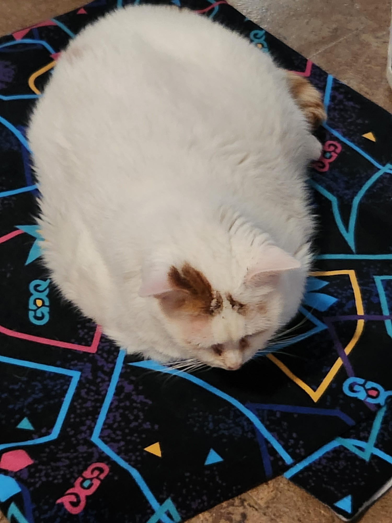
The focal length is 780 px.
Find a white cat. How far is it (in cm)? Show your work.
Pixel: (177, 185)
Edges: (140, 7), (213, 366)
Size in the image = sqrt((213 - 140)^2 + (366 - 7)^2) = 366 px
True size: about 36.0 cm
Distance from the camera = focal length * true size / size in the image = 780 * 36.0 / 366 = 76.7 cm
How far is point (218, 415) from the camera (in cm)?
78.9
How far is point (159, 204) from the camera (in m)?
0.71
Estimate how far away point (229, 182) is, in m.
0.74
